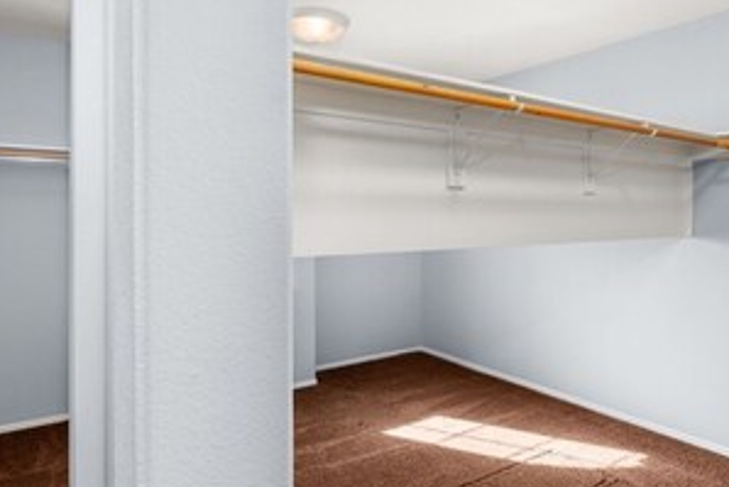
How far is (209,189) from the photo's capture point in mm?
686

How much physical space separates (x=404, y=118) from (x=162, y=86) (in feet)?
4.65

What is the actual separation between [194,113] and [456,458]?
112 inches

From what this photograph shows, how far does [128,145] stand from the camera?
29.5 inches

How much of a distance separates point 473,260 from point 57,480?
3.20m

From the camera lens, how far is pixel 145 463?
0.67 metres

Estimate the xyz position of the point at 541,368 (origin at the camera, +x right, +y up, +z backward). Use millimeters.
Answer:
(1394, -943, -4073)

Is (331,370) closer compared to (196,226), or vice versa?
(196,226)

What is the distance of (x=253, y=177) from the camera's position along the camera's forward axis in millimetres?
706

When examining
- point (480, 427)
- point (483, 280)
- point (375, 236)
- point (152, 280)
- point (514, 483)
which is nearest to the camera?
point (152, 280)

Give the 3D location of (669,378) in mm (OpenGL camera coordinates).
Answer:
(1880, -815, -3135)

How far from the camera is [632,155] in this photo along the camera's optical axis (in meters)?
2.71

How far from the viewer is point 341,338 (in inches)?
204

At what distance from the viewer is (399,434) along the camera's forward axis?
3474mm

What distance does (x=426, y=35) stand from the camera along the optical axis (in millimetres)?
3533

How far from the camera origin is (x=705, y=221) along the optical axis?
9.59ft

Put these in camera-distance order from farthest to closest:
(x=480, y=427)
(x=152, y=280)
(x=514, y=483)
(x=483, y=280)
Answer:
(x=483, y=280), (x=480, y=427), (x=514, y=483), (x=152, y=280)

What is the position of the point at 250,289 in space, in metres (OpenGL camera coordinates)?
(-0.13, -0.05, -0.71)

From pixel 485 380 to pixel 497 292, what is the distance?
73cm

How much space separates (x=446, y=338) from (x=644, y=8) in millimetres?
3285

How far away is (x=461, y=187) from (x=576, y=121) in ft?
1.79

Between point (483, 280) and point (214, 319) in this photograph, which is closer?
point (214, 319)
